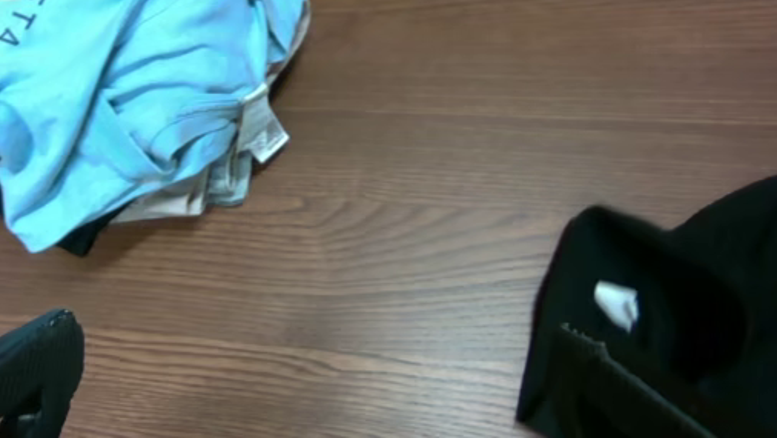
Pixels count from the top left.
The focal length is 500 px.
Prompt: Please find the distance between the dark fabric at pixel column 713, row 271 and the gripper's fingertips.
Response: 390 millimeters

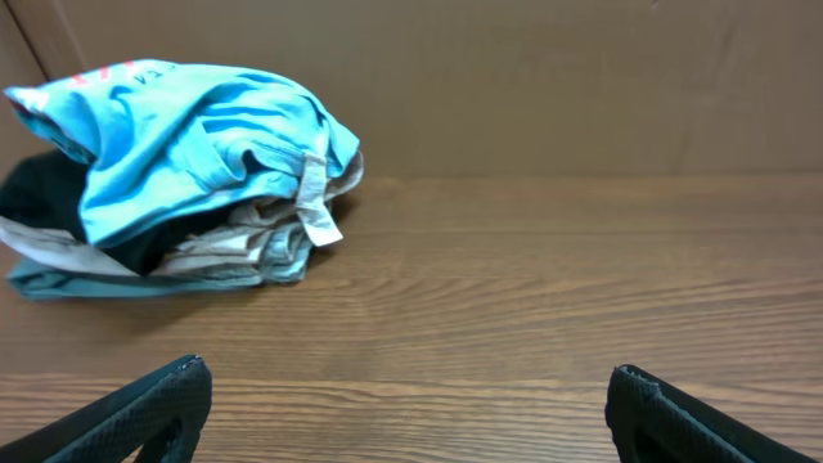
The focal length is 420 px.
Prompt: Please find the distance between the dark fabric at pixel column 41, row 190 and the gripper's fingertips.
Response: 387 millimeters

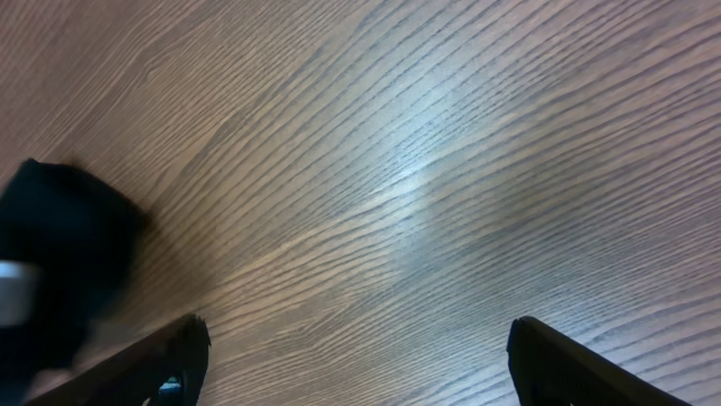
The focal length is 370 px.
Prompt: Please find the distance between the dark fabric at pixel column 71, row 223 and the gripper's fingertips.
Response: 381 millimeters

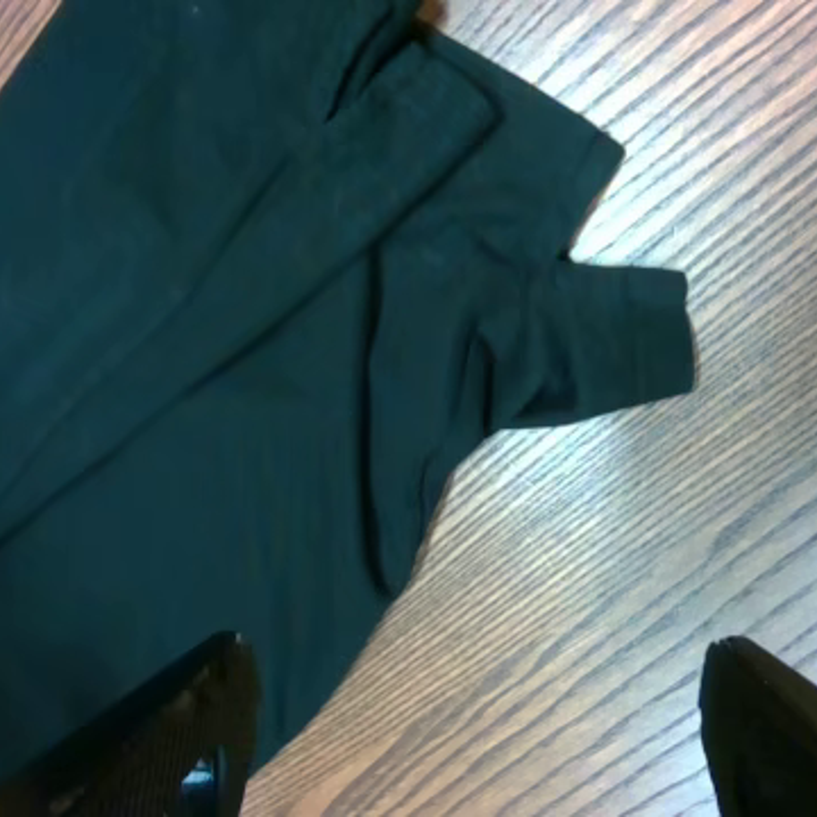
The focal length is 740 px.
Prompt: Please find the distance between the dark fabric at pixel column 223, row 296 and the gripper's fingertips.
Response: 228 millimeters

